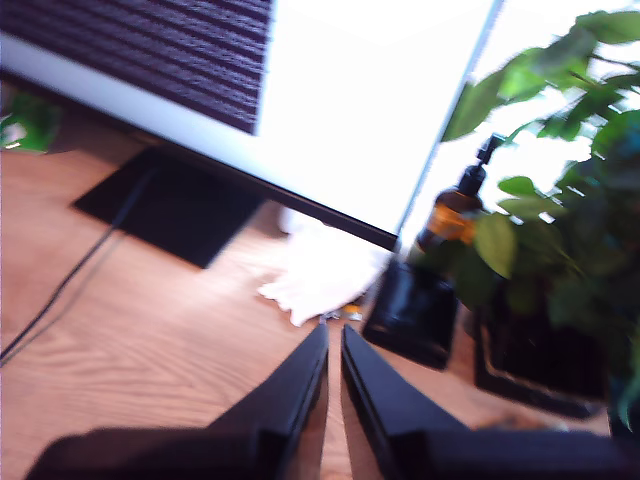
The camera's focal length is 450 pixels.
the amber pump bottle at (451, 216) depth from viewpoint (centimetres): 48
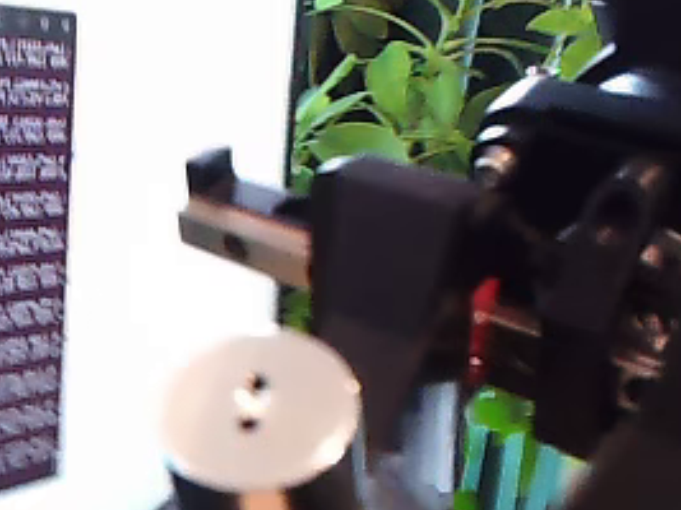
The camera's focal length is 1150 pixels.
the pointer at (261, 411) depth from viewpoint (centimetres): 9
